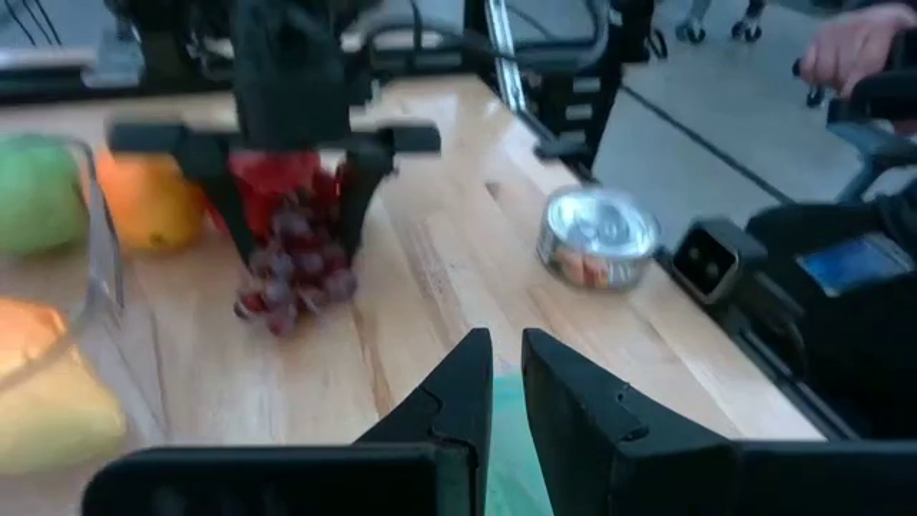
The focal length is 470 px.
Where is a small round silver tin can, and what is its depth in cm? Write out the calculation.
Location: (599, 234)
Endpoints: (542, 227), (654, 250)
Apparent size = √((654 − 542)² + (250 − 227)²) = 114 px
Physical size ≈ 8.0 cm
Distance = focal length × physical size / apparent size = 470 × 8.0 / 114 = 33.0 cm
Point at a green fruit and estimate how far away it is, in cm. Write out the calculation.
Location: (43, 208)
Endpoints: (44, 138), (44, 250)
Apparent size = 250 − 138 = 112 px
Physical size ≈ 7.4 cm
Distance = focal length × physical size / apparent size = 470 × 7.4 / 112 = 31.1 cm
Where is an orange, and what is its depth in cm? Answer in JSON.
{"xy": [158, 202], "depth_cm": 29.9}
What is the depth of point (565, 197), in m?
0.360
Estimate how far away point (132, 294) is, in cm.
30.2
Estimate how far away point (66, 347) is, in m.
0.220
